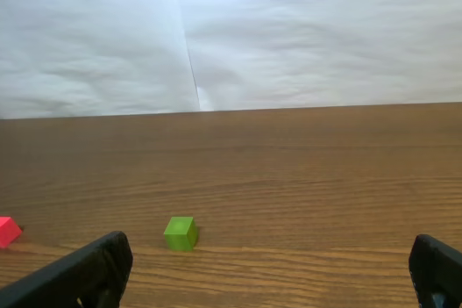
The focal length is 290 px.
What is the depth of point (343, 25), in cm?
53.4
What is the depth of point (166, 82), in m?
0.629
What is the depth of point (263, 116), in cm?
60.9
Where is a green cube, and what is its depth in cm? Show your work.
Position in the image: (181, 232)
Endpoints: (181, 217), (181, 250)
Size in the image = 250 - 217 = 33 px
Actual size ~ 3.6 cm
Depth = focal length * actual size / size in the image = 290 * 3.6 / 33 = 31.6 cm
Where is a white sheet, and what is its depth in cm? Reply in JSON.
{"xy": [89, 55], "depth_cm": 61.1}
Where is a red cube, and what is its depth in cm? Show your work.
Position in the image: (5, 232)
Endpoints: (5, 217), (5, 247)
Size in the image = 247 - 217 = 30 px
Actual size ~ 3.6 cm
Depth = focal length * actual size / size in the image = 290 * 3.6 / 30 = 34.8 cm
